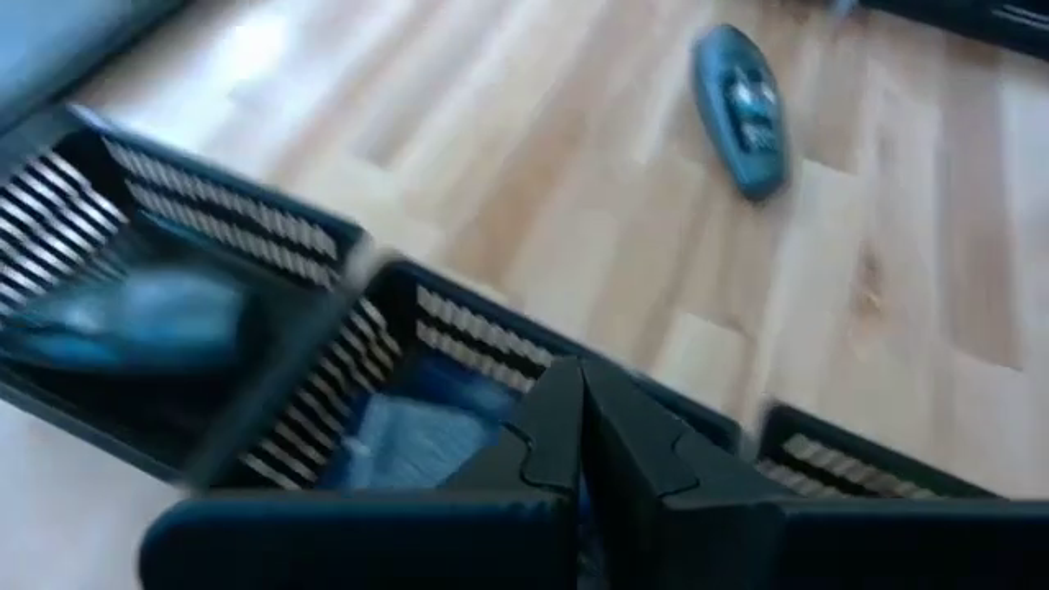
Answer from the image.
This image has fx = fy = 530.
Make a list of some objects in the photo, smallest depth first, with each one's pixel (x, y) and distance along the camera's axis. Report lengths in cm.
light blue cloth: [400, 441], 19.9 cm
black plastic basket: [803, 453], 20.7 cm
black plastic basket: [405, 312], 22.8 cm
black plastic basket: [84, 200], 25.1 cm

